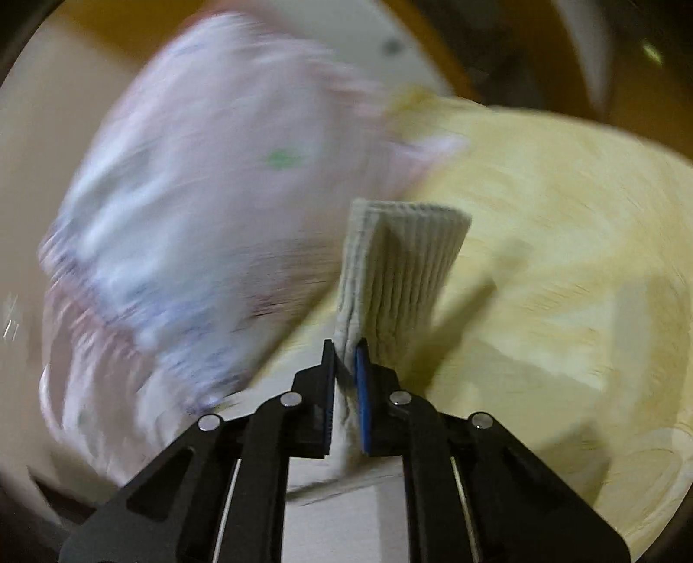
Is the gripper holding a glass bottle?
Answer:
No, it's holding fabric.
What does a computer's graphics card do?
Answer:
It processes and produces the images shown on the screen.
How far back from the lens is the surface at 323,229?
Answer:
Approximately 23.9 cm.
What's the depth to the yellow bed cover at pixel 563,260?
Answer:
Approximately 12.9 cm.
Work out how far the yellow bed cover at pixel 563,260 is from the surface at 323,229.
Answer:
Approximately 19.9 cm.
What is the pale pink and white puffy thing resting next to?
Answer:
It is next to the ribbed fabric held by the gripper.
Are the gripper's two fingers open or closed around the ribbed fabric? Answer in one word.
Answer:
Closed
